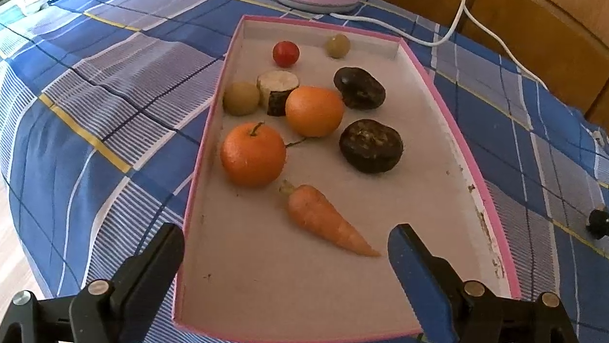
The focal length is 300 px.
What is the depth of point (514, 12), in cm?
39.7
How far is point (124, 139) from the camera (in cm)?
20.3
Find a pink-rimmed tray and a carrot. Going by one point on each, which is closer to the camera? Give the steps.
Pink-rimmed tray: at (442, 107), depth ≈ 23.4 cm
Carrot: at (326, 220), depth ≈ 16.0 cm
Depths: 16.0 < 23.4
Closer to the camera: carrot
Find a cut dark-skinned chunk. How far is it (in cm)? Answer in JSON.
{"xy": [279, 91], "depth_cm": 22.1}
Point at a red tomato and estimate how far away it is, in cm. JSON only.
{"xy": [285, 53], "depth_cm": 27.7}
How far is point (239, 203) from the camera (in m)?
0.179
